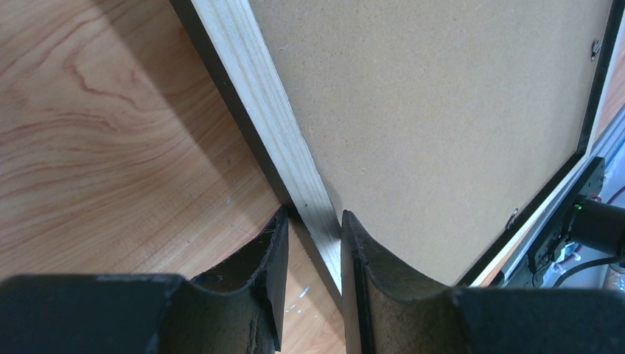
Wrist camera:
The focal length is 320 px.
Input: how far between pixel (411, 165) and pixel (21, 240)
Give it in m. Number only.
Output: 0.175
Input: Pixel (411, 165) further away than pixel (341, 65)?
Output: Yes.
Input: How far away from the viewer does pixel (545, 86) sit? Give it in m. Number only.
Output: 0.241
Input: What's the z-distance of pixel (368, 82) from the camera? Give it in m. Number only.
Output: 0.137
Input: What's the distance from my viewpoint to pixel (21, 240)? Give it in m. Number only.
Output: 0.114
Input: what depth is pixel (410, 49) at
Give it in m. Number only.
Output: 0.145
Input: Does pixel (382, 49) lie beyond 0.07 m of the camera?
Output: Yes.
